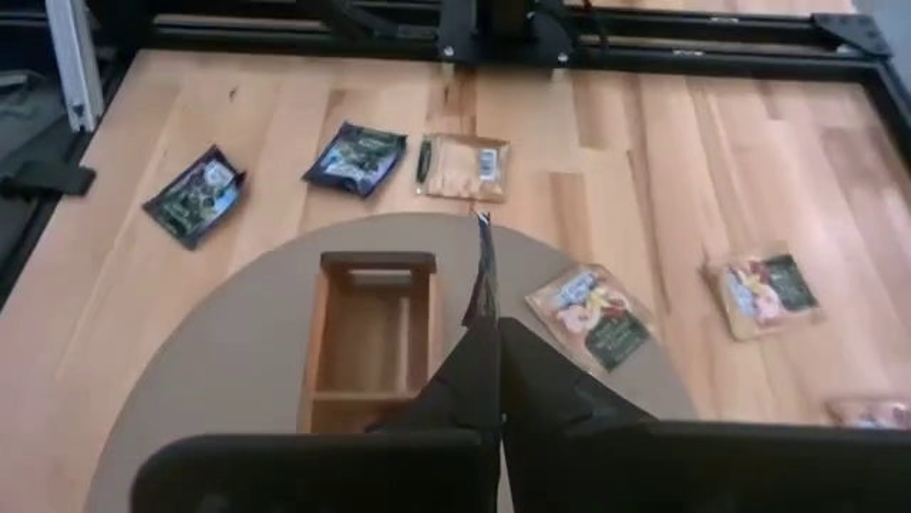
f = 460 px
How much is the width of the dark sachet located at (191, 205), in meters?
0.069

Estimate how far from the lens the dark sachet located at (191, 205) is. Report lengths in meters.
0.360

